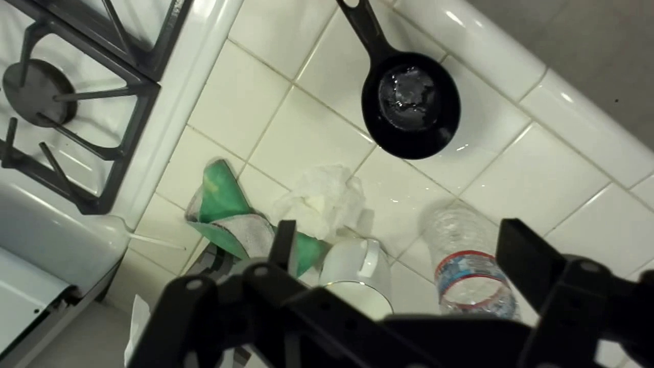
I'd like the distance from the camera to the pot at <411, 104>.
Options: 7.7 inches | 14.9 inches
14.9 inches
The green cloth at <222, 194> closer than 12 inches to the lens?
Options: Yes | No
No
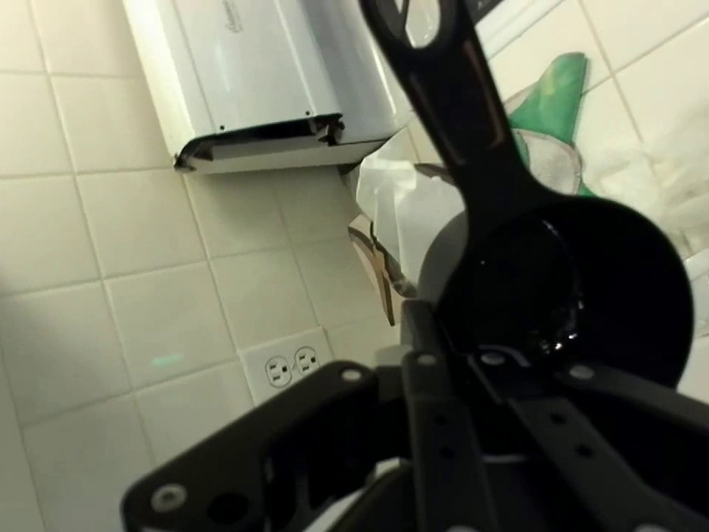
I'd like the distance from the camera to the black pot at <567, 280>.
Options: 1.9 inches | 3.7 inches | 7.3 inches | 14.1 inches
7.3 inches
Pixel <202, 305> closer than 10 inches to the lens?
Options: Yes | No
No
